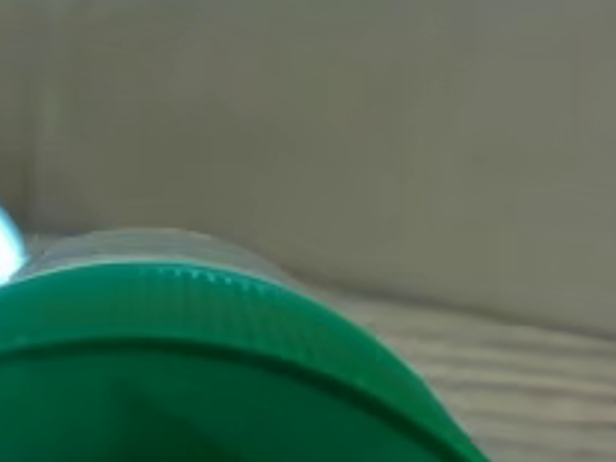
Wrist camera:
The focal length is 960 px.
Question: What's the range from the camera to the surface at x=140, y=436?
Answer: roughly 6.1 centimeters

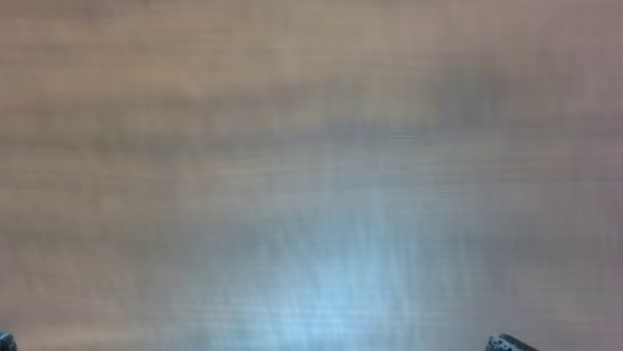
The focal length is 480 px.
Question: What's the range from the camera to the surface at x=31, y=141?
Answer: roughly 21.1 centimeters

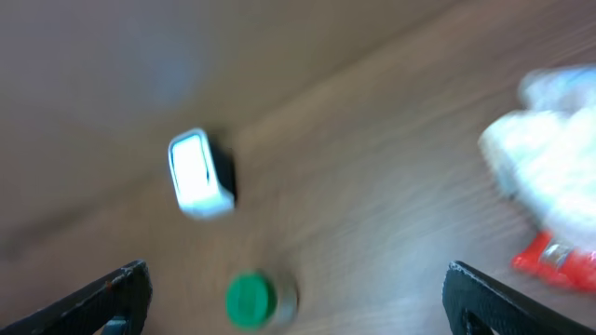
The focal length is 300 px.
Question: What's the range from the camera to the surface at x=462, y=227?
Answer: roughly 36.7 centimeters

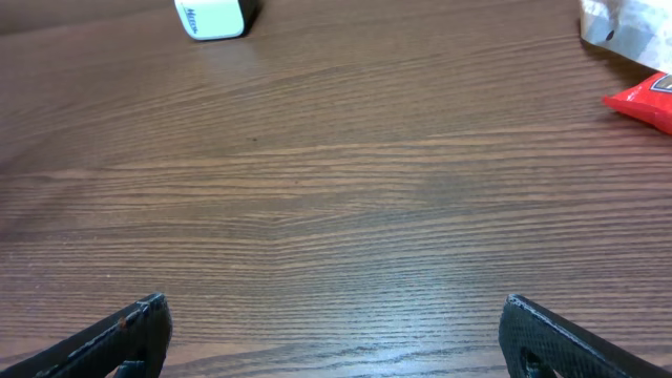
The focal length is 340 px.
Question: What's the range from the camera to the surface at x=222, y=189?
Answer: roughly 28.9 centimeters

